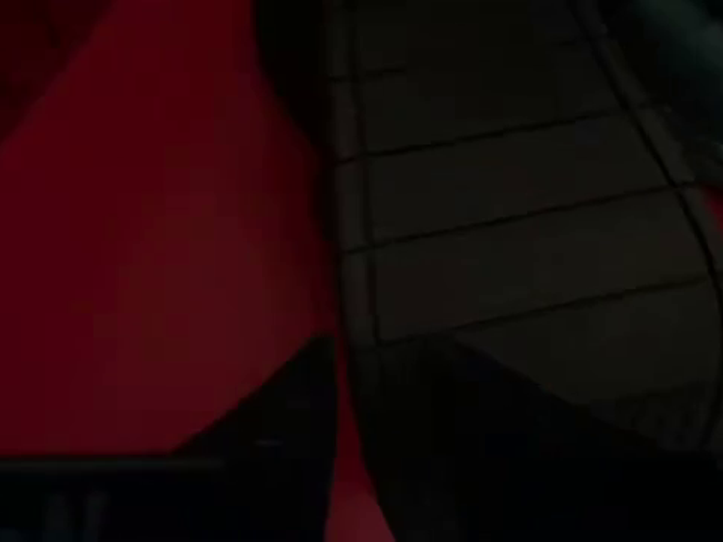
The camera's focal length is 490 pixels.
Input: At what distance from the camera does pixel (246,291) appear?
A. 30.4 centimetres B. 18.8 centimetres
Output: B. 18.8 centimetres
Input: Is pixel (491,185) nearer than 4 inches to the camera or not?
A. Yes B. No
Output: B. No
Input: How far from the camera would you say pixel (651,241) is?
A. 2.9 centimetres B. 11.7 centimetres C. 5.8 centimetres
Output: B. 11.7 centimetres
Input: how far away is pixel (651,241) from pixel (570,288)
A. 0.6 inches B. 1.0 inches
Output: B. 1.0 inches
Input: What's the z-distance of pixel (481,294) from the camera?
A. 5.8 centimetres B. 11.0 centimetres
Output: B. 11.0 centimetres
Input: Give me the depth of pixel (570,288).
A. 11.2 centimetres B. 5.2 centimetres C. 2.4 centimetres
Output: A. 11.2 centimetres
